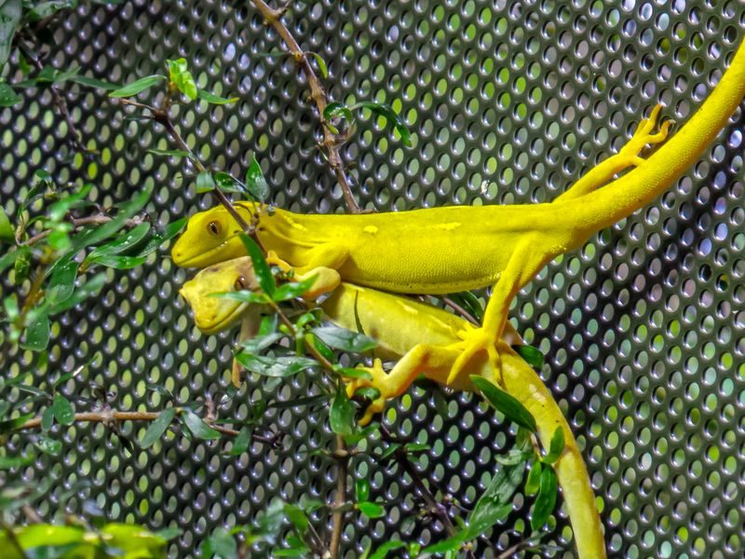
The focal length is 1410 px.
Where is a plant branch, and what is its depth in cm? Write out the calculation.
Location: (132, 417)
Endpoints: (19, 427), (272, 440)
Size in pixels = √((272 − 19)² + (440 − 427)²) = 253 px
True size ≈ 5.7 cm
Depth = focal length × true size / size in pixels = 1410 × 5.7 / 253 = 31.8 cm
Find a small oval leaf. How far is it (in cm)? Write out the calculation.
Location: (505, 403)
Endpoints: (471, 375), (535, 429)
Size in pixels = √((535 − 471)² + (429 − 375)²) = 84 px
True size ≈ 1.8 cm
Depth = focal length × true size / size in pixels = 1410 × 1.8 / 84 = 30.2 cm
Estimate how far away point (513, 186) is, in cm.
34.8
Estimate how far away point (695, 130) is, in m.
0.311
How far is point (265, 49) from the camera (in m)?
0.382
